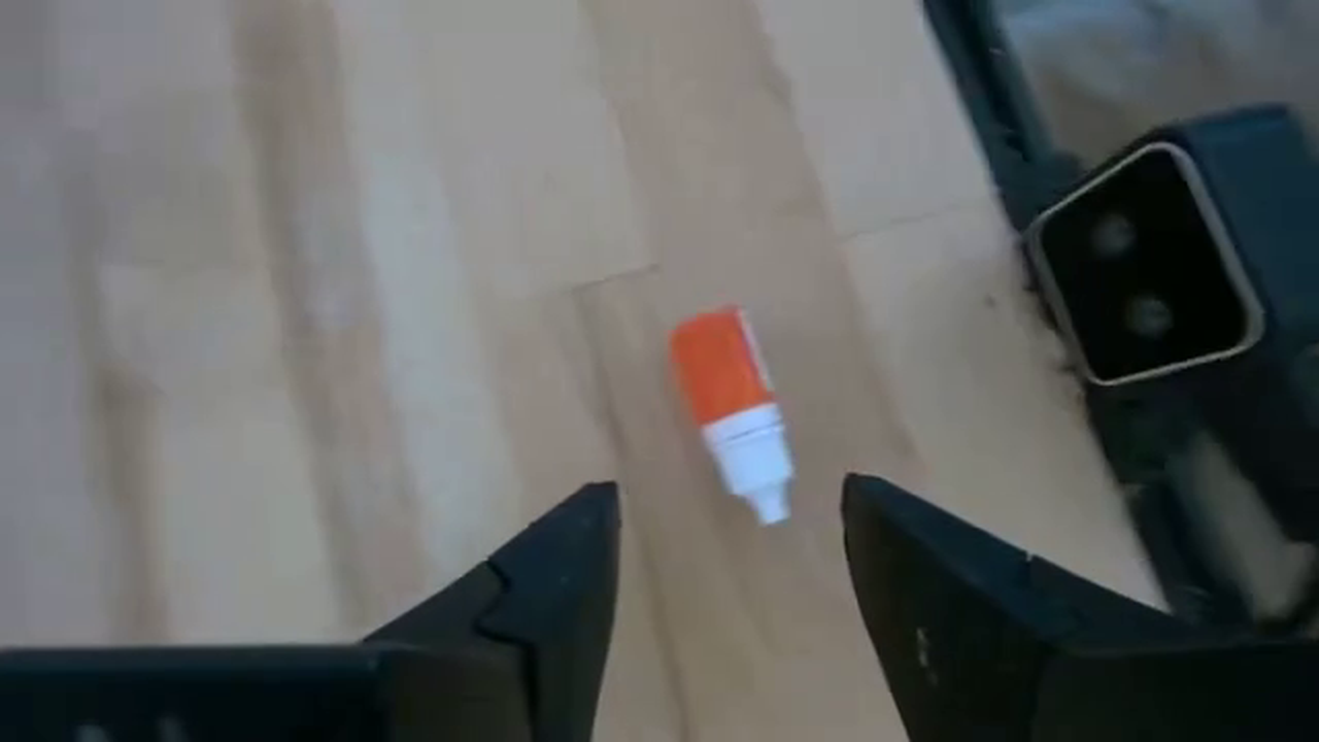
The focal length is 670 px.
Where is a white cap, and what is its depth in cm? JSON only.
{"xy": [745, 440], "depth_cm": 14.7}
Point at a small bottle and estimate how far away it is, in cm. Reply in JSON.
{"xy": [712, 343], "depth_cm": 15.5}
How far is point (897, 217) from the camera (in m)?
0.18
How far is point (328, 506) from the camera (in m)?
0.16
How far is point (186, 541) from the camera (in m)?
0.15
